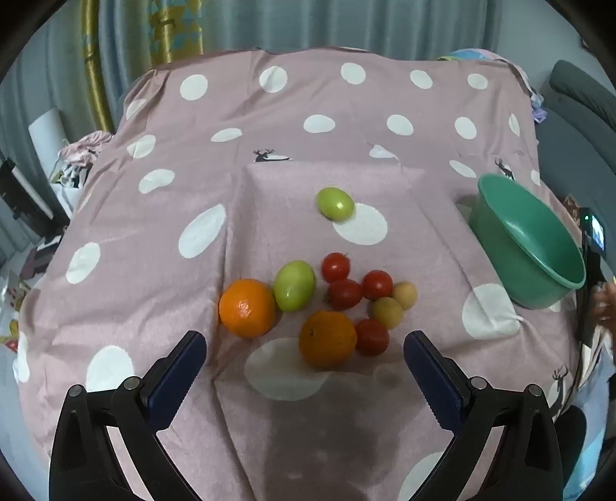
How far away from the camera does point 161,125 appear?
1.332 ft

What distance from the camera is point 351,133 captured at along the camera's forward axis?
43.9 cm

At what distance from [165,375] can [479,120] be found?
30.22 inches

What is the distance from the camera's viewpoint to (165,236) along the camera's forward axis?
25.2 centimetres

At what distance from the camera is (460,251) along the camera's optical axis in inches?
8.90

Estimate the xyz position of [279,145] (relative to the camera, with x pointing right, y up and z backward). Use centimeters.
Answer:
(-4.9, 22.0, -40.2)

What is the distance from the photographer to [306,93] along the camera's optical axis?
1.489 feet

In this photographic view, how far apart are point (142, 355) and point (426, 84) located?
793 mm

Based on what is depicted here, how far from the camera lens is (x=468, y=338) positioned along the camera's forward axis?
0.582 ft

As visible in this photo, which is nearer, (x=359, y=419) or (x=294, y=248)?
(x=359, y=419)

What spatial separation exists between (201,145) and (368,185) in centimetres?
34.1

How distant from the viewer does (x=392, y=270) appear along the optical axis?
23.5 cm

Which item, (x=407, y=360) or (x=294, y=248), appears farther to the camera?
(x=294, y=248)

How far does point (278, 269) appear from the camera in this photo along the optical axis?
232 mm

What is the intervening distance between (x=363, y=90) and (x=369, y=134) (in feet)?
0.490

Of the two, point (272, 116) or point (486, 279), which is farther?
point (272, 116)

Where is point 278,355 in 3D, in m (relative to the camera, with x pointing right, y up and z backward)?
(-0.021, -0.073, -0.177)

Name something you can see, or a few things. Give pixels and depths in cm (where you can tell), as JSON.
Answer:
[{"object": "green bowl", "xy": [531, 246]}, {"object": "green fruit", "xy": [294, 285], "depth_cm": 19.0}, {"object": "pink dotted cloth", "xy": [269, 127], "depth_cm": 45.6}]
